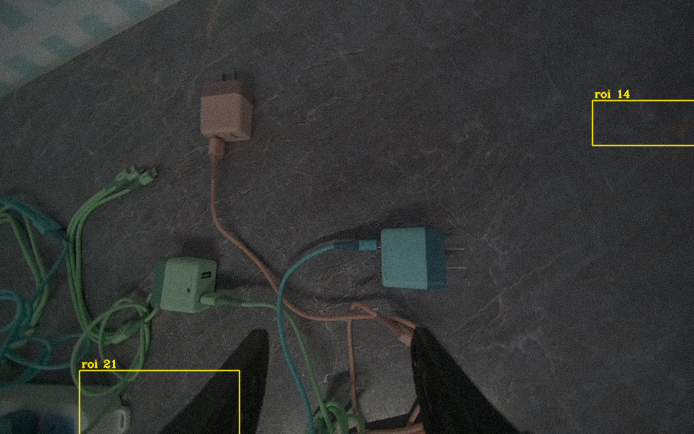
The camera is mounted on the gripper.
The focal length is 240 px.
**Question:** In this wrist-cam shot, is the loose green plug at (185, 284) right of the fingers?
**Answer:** no

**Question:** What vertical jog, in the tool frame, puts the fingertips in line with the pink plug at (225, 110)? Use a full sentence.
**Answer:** To line the gripper up with the pink plug at (225, 110) in its own frame, it must move 6.2 centimeters up.

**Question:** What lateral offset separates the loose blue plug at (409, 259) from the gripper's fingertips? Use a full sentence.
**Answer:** Taken left-right from the claw, the loose blue plug at (409, 259) is located 5.1 centimeters to the right.

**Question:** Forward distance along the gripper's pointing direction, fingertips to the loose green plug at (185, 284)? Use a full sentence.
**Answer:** The forward offset of the loose green plug at (185, 284) from the gripper's fingertips along the gripper's axis is 9.6 centimeters.

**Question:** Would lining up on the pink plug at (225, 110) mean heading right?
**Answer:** no

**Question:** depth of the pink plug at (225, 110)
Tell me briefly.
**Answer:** The depth of the pink plug at (225, 110) is 21.8 centimeters.

